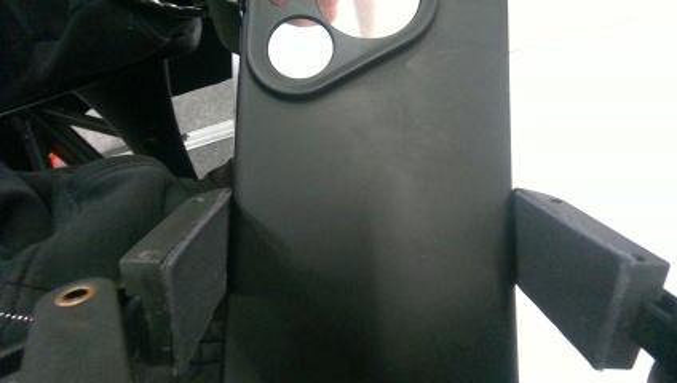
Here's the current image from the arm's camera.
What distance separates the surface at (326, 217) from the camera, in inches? 3.3 inches
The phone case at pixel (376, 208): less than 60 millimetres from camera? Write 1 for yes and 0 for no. 0
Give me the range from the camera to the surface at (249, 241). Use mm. 84 millimetres
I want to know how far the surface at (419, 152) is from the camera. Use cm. 8.4 centimetres
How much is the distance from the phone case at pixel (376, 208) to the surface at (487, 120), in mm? 36 millimetres
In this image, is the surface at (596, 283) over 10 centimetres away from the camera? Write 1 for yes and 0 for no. 0
